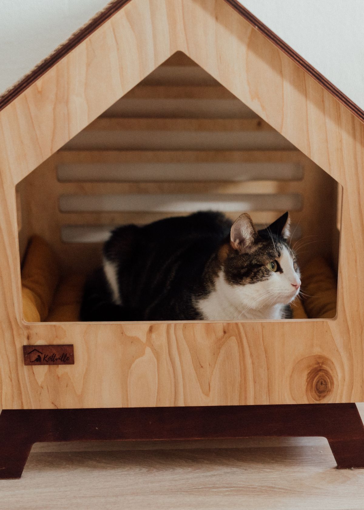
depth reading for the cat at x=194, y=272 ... 1100 mm
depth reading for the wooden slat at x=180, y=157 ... 1278 mm
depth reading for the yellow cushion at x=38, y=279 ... 1198 mm
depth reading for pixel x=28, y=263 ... 1229 mm
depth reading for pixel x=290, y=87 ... 878 mm
